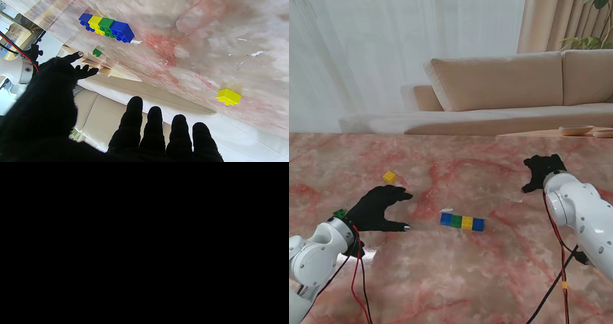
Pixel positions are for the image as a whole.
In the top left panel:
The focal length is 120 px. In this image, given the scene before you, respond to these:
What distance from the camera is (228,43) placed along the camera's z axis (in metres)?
0.148

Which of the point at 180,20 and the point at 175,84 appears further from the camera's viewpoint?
the point at 175,84

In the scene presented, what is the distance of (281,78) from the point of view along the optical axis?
0.154 m

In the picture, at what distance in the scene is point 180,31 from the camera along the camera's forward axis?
169 mm

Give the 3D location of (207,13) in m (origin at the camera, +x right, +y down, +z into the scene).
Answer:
(0.063, -0.072, 0.127)

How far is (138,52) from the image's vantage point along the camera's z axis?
305 mm

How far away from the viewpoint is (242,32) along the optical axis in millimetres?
125

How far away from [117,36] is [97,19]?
0.054 metres

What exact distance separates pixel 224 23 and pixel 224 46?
36 mm

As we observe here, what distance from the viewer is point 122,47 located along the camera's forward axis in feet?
1.055

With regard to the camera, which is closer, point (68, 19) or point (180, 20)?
point (180, 20)

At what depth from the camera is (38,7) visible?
35.3cm

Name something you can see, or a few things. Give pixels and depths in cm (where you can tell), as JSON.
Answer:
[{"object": "single green brick", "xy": [97, 52]}, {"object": "loose yellow brick", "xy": [229, 96], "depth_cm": 24.7}]

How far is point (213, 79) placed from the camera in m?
0.243

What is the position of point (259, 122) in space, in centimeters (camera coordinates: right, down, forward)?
(30.7, 10.8, 33.0)

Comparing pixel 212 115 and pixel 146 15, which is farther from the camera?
pixel 212 115

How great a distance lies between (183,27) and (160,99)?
41.5 cm

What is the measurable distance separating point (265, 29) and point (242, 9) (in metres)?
0.030
